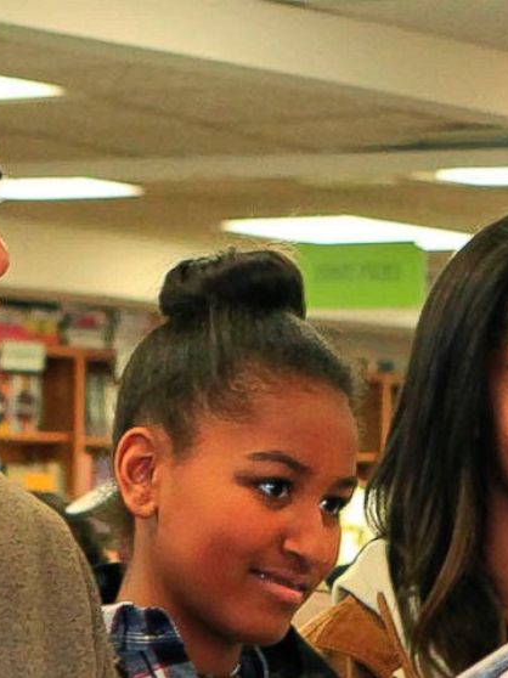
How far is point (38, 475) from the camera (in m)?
12.24
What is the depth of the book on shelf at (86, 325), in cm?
1268.0
